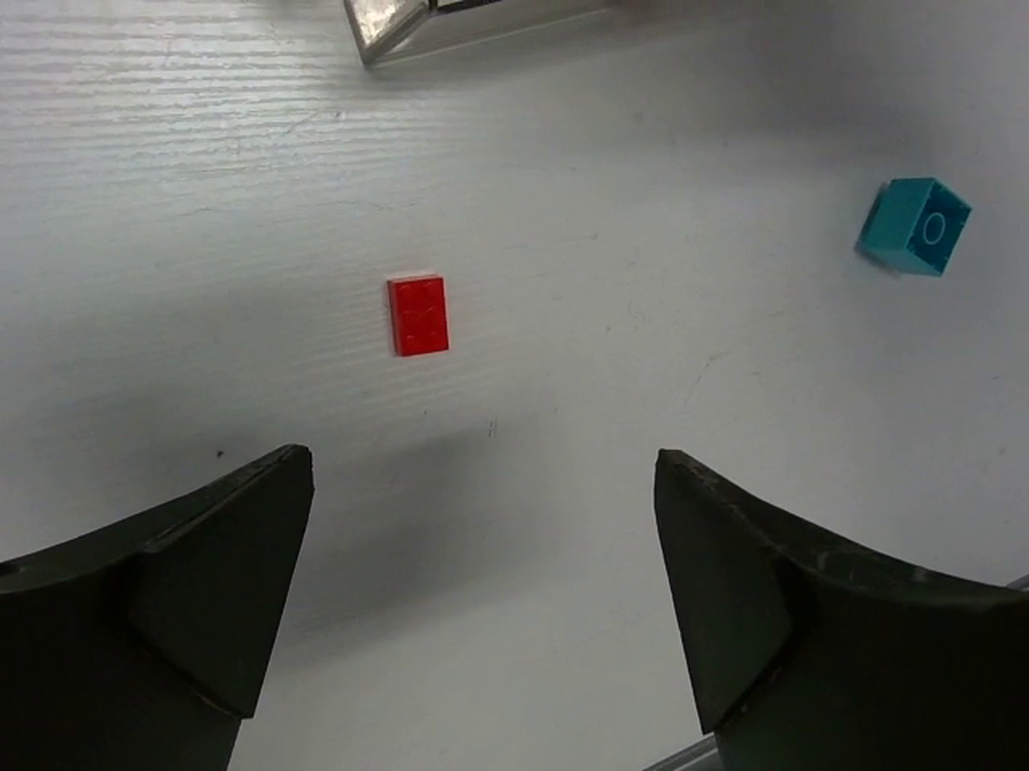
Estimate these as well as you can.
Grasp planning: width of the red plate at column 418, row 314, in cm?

about 1.8 cm

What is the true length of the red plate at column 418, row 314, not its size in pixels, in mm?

about 25 mm

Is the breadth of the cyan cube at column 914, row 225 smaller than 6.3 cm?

yes

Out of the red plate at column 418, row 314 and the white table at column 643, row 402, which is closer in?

the red plate

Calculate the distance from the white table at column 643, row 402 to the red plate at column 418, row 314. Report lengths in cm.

about 10.3 cm

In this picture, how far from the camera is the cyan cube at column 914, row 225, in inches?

about 10.1 in

